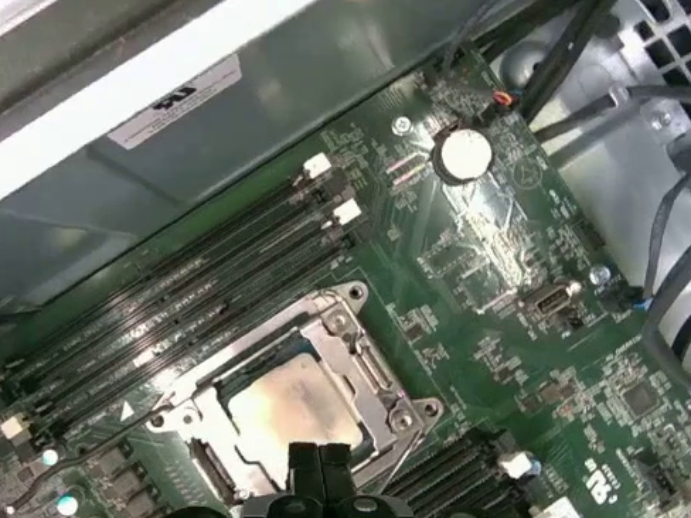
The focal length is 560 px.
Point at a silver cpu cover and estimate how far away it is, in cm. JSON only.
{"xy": [306, 377], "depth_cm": 21.6}
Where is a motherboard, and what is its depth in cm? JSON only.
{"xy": [404, 295], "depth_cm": 22.5}
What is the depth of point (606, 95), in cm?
24.2
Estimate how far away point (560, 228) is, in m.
0.227
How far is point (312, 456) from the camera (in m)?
0.141
